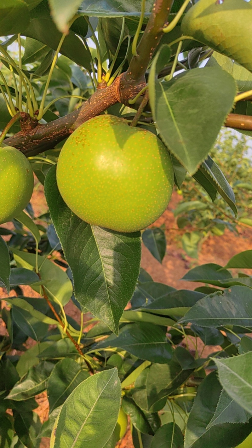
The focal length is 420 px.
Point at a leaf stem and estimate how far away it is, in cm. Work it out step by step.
Pixel: (49, 77)
Edges: (37, 119), (64, 32)
Span in the image = √((64 − 37)² + (119 − 32)²) = 91 px
Physical span ≈ 6.2 cm
Distance = focal length × physical span ÷ span in the image = 420 × 6.2 ÷ 91 = 28.6 cm
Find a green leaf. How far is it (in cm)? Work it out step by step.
Pixel: (95, 259)
Edges: (48, 172), (117, 332)
Span in the image = √((117 − 48)² + (332 − 172)²) = 174 px
Physical span ≈ 12.1 cm
Distance = focal length × physical span ÷ span in the image = 420 × 12.1 ÷ 174 = 29.2 cm
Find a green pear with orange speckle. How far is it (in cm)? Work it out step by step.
Pixel: (115, 175)
Edges: (67, 139), (163, 210)
Span in the image = √((163 − 67)² + (210 − 139)²) = 119 px
Physical span ≈ 6.9 cm
Distance = focal length × physical span ÷ span in the image = 420 × 6.9 ÷ 119 = 24.4 cm
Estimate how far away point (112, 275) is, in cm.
29.6
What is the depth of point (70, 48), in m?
0.313
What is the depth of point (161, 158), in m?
0.242
